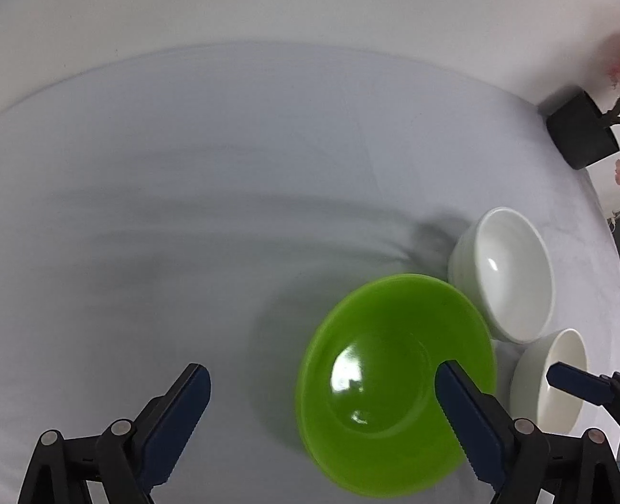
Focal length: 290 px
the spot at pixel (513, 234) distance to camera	0.241 meters.
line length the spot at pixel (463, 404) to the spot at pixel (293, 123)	0.275 meters.
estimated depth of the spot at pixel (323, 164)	0.269 meters.
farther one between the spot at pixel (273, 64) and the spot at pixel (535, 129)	The spot at pixel (535, 129).
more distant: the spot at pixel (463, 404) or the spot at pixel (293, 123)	The spot at pixel (293, 123).
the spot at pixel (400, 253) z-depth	0.261 meters.
